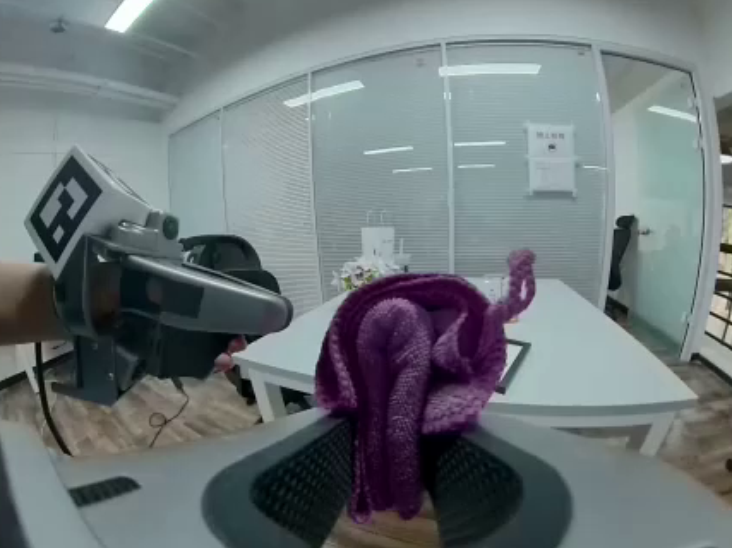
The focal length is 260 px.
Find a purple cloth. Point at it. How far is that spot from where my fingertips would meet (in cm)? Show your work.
Where the fingertips would meet: at (373, 404), depth ≈ 10.7 cm
Purple cloth: at (414, 350), depth ≈ 9.1 cm
Forward = object depth - fingertip depth = 9.1 - 10.7 = -1.6 cm
Right of the fingertips ≈ 1.6 cm
Down from the fingertips ≈ -2.9 cm
Distance = √(forward² + right² + down²) = √((-1.6)² + 1.6² + (-2.9)²) = 3.7 cm
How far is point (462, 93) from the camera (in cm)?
148.1
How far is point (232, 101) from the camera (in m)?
1.962
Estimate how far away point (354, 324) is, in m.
0.099
